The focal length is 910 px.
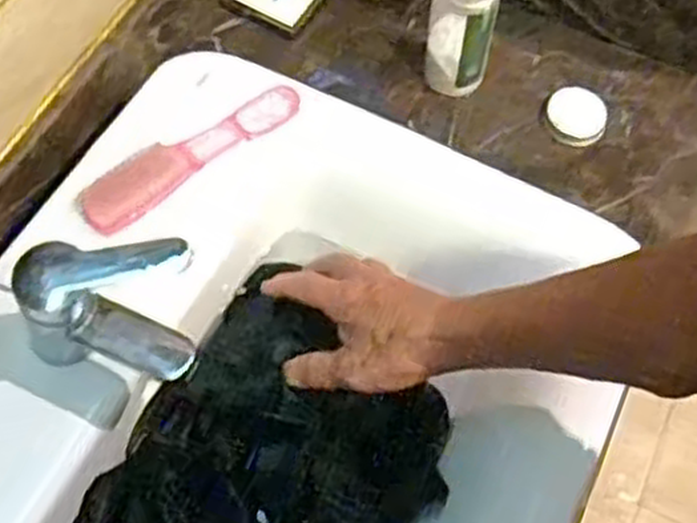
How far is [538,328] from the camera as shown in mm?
551

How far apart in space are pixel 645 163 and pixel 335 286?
37.5cm

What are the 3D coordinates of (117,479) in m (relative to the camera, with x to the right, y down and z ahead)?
(-0.165, 0.156, 0.665)

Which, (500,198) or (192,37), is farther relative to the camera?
(192,37)

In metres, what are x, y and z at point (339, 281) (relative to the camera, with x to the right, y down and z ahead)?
(-0.006, 0.014, 0.669)

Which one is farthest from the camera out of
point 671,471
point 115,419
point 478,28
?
point 671,471

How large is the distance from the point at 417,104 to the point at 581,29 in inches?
7.63

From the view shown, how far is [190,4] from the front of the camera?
0.87m

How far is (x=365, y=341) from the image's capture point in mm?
618

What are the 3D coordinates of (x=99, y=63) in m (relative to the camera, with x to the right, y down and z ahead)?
(-0.213, -0.169, 0.774)

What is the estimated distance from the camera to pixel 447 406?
681mm

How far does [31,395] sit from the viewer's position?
65.3 centimetres

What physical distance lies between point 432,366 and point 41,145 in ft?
1.22

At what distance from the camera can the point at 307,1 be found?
93.2 centimetres

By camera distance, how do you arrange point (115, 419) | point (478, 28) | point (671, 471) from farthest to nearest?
point (671, 471) > point (478, 28) > point (115, 419)

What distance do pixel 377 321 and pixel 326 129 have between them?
0.19m

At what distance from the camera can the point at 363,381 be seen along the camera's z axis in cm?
62.5

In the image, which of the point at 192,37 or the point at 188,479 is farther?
the point at 192,37

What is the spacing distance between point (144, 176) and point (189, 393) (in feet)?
0.55

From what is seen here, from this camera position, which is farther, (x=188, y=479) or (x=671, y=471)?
(x=671, y=471)

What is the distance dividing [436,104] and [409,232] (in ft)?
0.70

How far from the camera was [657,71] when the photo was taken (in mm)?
931

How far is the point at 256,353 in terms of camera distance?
2.251ft
